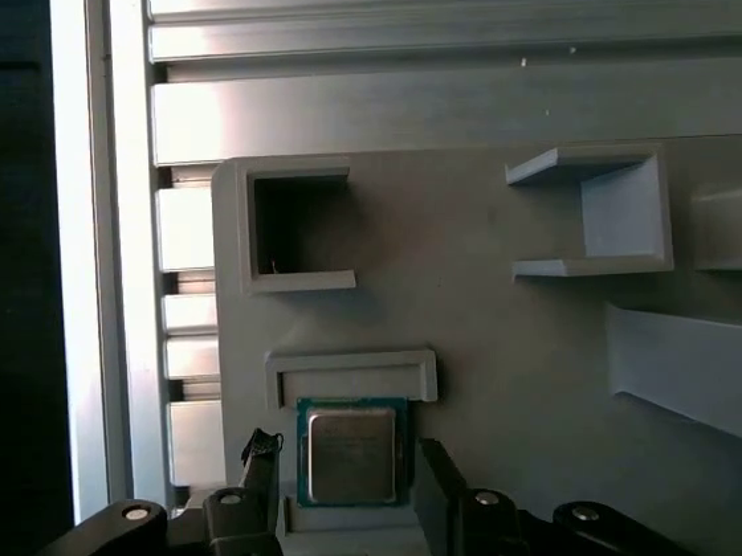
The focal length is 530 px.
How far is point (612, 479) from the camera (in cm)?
19.0
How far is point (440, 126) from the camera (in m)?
0.197
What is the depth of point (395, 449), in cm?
17.6
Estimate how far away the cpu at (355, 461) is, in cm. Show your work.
Actual size ≈ 3.6 cm
Endpoints: (355, 399), (355, 506)
Size in pixels = 506 − 399 = 107 px
Distance = focal length × actual size ÷ size in pixels = 530 × 3.6 ÷ 107 = 17.8 cm
